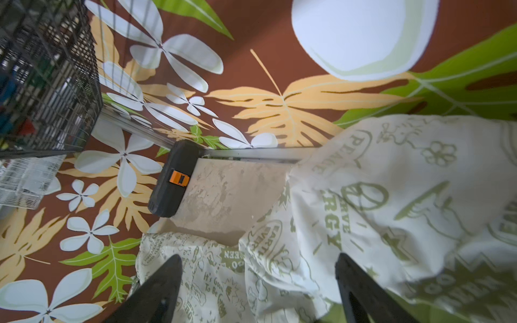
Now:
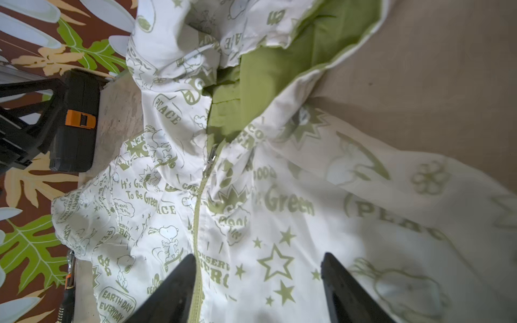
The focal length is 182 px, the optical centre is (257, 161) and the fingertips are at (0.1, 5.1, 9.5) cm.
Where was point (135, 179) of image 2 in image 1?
[216, 278]
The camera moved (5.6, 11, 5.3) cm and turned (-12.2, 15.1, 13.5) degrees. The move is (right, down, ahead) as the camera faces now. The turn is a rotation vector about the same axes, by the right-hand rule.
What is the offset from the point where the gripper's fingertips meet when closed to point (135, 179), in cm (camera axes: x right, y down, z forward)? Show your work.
Match in image 1: (216, 278)
Lens distortion: small, but non-square pixels can throw off triangulation
Depth by eye ≈ 26.4 cm
Right of the camera = (x - centre x) * depth / focal length = (135 - 257) * 26.4 / 182 = -17.7 cm
Down from the camera = (y - centre y) * depth / focal length = (179 - 161) * 26.4 / 182 = 2.6 cm
Offset = (right, down, depth) - fingertips = (-17.7, 2.6, 26.4) - (0.1, 5.1, 9.5) = (-17.8, -2.5, 16.9) cm
Between the fingers? no
